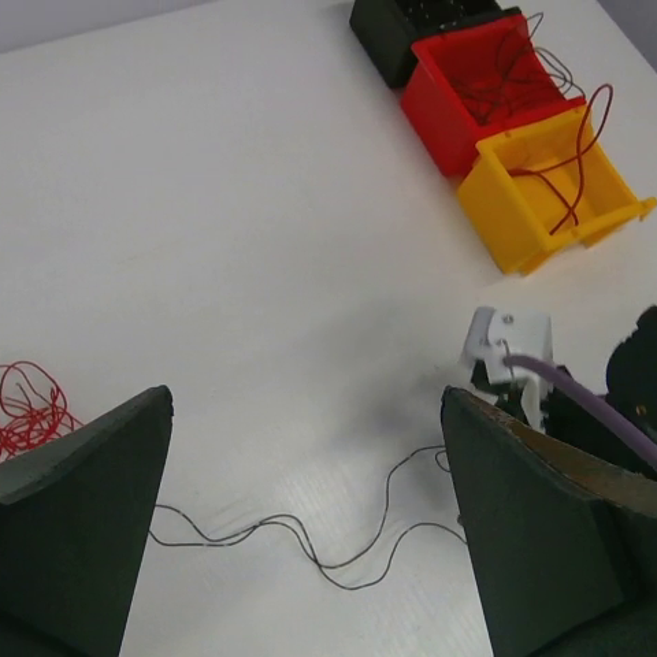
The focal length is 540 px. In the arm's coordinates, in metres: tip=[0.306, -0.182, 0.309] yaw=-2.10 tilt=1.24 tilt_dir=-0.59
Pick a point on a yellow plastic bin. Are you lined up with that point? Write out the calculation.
Yellow plastic bin: at (513, 211)
Spot straight below the gripper: (245, 487)
Offset right in the image: about 0.226 m
Offset up in the image: about 0.237 m
Image right, in the arm's axes = (cos(yaw), sin(yaw)) = (cos(-2.10), sin(-2.10)) = (-0.505, -0.863)
Image up, in the arm's axes = (-sin(yaw), cos(yaw)) = (0.863, -0.505)
Move = offset right * image right + offset up * image up = 0.226 * (-0.505, -0.863) + 0.237 * (0.863, -0.505) = (0.090, -0.315) m
Target = tip + move = (0.306, -0.182) + (0.090, -0.315) = (0.396, -0.497) m
Length of the move = sqrt(0.090^2 + (-0.315)^2) = 0.328 m
Lined up (within 0.02 m)? 0.328 >= 0.02, so no
